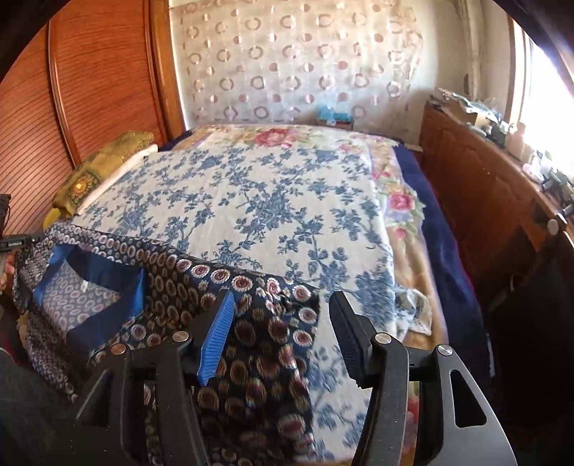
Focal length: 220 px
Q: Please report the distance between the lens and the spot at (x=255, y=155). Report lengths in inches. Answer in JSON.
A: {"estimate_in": 15.9}
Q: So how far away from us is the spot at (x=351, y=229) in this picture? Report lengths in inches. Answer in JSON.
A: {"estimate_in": 9.7}
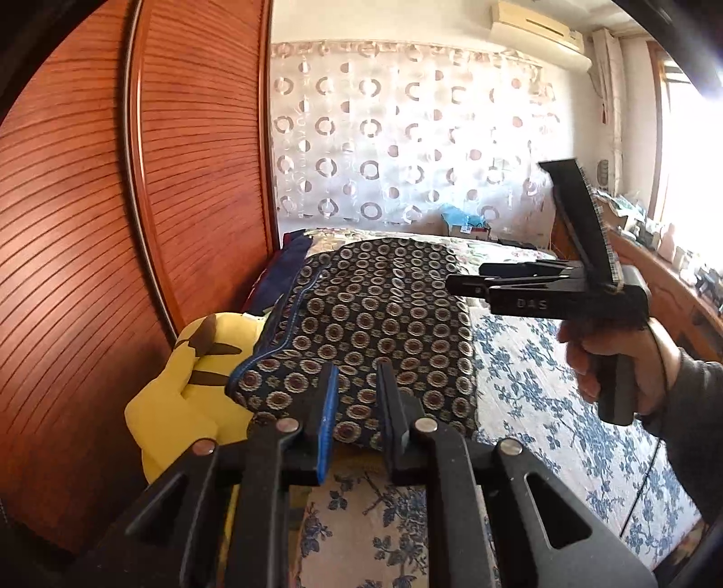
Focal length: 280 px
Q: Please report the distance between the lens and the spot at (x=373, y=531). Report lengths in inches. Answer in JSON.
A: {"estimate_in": 6.0}
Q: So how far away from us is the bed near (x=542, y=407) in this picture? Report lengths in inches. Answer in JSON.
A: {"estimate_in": 9.8}
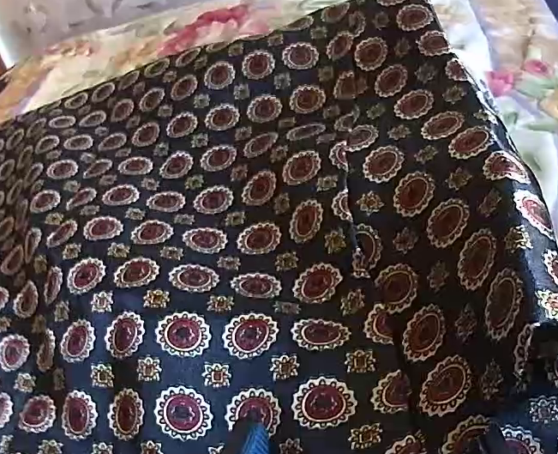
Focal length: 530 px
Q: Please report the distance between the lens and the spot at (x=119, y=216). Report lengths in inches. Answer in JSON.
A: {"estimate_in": 7.6}
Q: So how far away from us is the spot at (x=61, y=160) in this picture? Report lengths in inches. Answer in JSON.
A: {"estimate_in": 9.0}
